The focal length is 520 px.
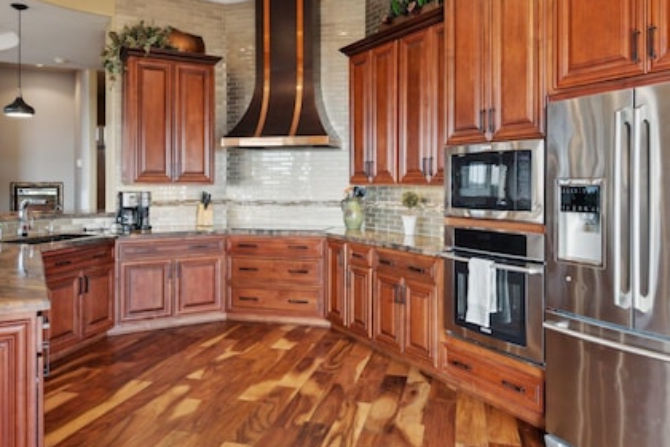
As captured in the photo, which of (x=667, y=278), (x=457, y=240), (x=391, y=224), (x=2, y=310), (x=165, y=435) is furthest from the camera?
(x=391, y=224)

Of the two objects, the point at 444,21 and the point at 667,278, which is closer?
the point at 667,278

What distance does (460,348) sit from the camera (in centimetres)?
333

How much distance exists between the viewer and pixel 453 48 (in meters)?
3.20

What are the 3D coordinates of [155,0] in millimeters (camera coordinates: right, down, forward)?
(-1811, -2244, 5025)

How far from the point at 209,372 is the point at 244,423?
0.84 m

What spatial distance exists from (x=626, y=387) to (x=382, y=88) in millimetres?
2736

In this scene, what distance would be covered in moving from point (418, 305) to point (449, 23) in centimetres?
188

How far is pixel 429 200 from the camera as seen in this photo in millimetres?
4315

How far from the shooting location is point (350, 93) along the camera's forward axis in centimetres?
463

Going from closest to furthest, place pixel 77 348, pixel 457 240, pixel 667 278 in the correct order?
pixel 667 278 → pixel 457 240 → pixel 77 348

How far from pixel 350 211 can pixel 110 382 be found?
232 cm

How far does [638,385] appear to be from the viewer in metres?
2.31

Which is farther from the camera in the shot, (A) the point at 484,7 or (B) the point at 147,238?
(B) the point at 147,238

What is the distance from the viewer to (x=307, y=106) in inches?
194

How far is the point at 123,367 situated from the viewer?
3.72 m

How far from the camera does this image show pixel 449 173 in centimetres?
332

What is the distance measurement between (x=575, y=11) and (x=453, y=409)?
225 centimetres

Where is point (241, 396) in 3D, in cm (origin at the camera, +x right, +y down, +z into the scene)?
(-57, 105, 324)

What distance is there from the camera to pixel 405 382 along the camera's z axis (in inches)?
140

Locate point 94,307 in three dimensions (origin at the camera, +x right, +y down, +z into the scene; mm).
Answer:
(-1953, 673, 4221)

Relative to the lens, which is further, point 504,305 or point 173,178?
point 173,178

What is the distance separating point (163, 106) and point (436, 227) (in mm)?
2737
